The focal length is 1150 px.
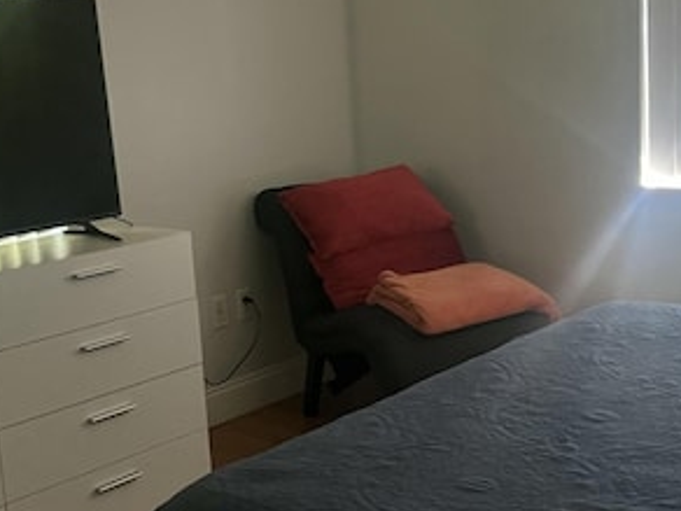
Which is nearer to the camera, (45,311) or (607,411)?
(607,411)

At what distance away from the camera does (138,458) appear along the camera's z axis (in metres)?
3.21

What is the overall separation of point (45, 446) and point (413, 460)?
140 centimetres

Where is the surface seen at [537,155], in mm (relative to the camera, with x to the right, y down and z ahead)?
(674, -345, 3994)

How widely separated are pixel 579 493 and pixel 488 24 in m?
2.56

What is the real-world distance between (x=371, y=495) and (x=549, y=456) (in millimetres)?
333

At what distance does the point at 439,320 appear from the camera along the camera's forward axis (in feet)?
11.6

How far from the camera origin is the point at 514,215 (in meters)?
4.10

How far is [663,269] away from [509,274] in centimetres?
49

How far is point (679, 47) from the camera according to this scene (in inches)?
142

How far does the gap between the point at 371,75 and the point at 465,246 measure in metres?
0.75

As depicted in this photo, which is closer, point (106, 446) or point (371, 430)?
point (371, 430)

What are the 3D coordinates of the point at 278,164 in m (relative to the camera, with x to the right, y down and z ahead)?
(-0.23, -0.33, 4.20)

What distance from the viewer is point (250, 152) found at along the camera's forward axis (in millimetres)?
4087

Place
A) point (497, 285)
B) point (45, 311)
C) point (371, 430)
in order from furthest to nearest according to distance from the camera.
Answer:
point (497, 285) → point (45, 311) → point (371, 430)

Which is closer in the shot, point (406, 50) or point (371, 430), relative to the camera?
point (371, 430)

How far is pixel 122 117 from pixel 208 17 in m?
0.51

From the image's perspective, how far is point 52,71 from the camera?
3.16m

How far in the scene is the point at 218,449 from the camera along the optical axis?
382 centimetres

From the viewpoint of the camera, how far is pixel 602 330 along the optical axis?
260 centimetres

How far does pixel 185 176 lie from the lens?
3859 millimetres

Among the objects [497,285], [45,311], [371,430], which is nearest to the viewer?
[371,430]

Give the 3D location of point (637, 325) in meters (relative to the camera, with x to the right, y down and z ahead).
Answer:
(0.67, 0.16, 2.63)
